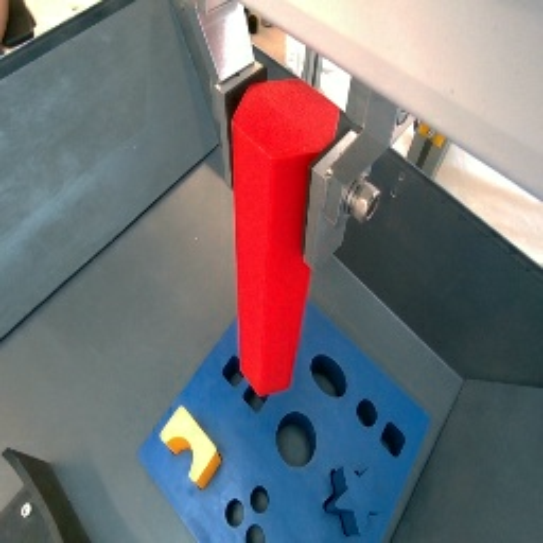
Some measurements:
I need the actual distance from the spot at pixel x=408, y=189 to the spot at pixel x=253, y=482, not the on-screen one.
About 304 millimetres.

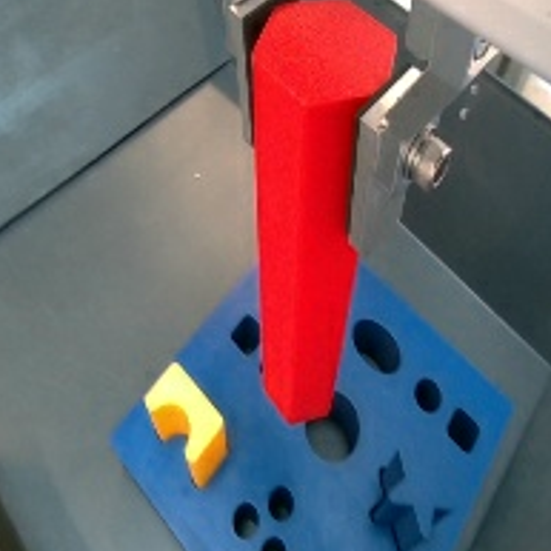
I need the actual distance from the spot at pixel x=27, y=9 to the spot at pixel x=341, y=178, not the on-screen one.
About 474 millimetres.

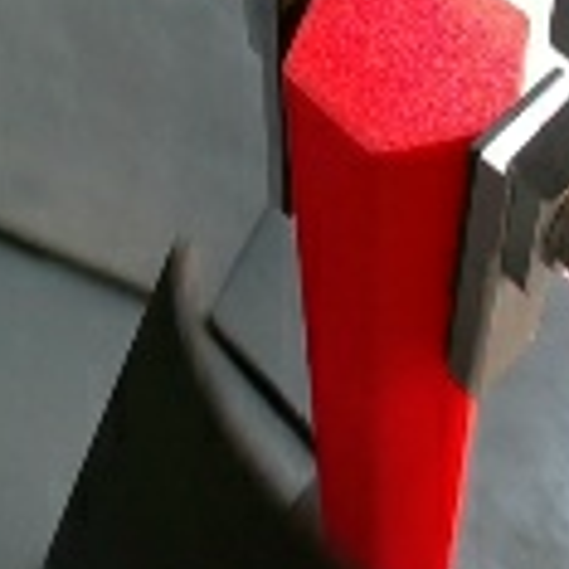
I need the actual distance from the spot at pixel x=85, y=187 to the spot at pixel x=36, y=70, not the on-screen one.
About 51 millimetres.

